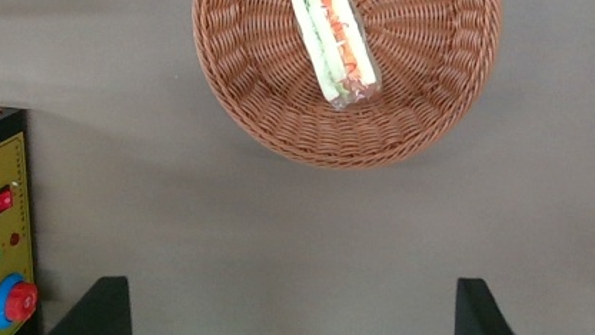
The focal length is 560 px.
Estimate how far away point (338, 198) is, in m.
0.638
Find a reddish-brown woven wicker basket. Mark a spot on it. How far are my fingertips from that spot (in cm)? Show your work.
Where the fingertips would meet: at (297, 287), depth ≈ 16.3 cm
Reddish-brown woven wicker basket: at (428, 16), depth ≈ 56.7 cm
Forward = object depth - fingertip depth = 56.7 - 16.3 = 40.4 cm
Right of the fingertips ≈ 10.4 cm
Down from the fingertips ≈ -14.7 cm
Distance = √(forward² + right² + down²) = √(40.4² + 10.4² + (-14.7)²) = 44.2 cm
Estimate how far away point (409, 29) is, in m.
0.571
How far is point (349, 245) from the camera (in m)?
0.654
